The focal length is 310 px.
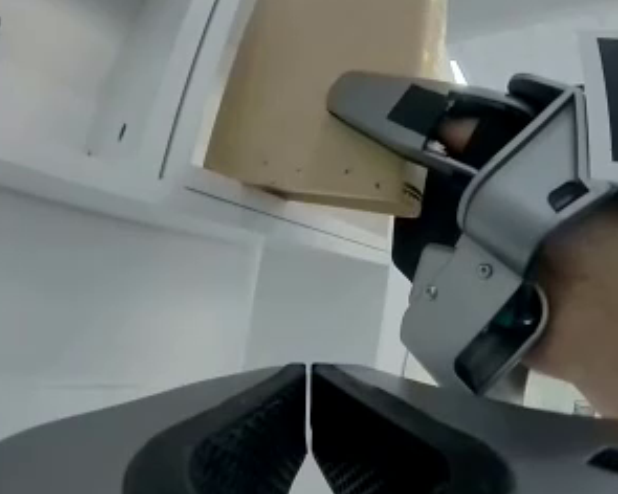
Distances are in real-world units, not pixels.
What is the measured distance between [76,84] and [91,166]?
0.279m

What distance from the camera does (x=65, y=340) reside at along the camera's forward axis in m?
0.324

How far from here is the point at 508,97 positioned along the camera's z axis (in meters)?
0.097

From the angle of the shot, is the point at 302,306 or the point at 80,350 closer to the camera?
the point at 80,350

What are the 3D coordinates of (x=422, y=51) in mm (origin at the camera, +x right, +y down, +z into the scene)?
(63, -107, 149)

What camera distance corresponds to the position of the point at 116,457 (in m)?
0.055

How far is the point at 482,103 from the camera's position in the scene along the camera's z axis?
0.342 ft

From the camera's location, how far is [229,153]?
220 millimetres

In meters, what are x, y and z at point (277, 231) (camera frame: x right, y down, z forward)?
(-0.023, -0.012, 0.235)

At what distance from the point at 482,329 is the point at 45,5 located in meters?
0.511

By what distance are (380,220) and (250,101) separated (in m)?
0.218

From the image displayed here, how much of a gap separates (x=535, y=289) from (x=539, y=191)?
0.037m

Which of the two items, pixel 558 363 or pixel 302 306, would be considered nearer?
pixel 558 363

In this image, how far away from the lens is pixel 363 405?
0.083 metres

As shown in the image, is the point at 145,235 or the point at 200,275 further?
the point at 200,275

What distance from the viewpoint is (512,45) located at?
11.356 feet

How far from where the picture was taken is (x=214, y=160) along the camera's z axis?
0.229 metres

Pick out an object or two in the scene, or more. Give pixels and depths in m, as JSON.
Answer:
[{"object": "book", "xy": [329, 11], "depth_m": 0.179}]
